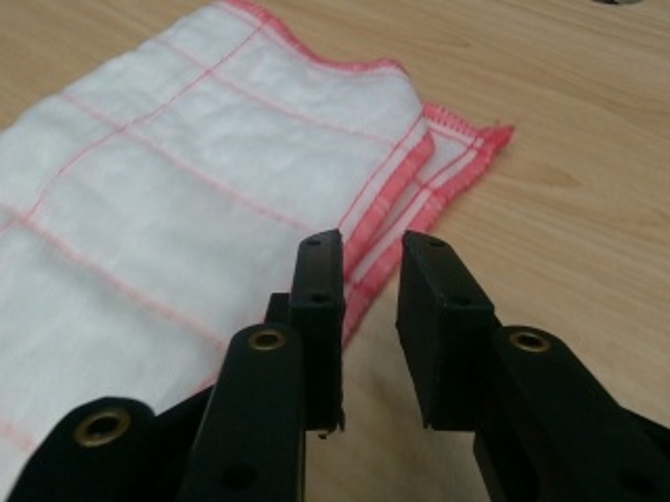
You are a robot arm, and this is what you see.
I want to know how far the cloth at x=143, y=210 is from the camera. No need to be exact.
About 6 inches.

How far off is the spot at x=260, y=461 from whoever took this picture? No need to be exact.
2 inches from the camera.

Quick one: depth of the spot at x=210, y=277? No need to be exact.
About 6 inches from the camera.

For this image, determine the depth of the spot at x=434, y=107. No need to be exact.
It's roughly 8 inches from the lens.

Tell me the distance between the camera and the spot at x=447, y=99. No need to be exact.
Around 8 inches.

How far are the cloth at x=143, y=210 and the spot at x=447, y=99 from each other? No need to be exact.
I get 5 inches.

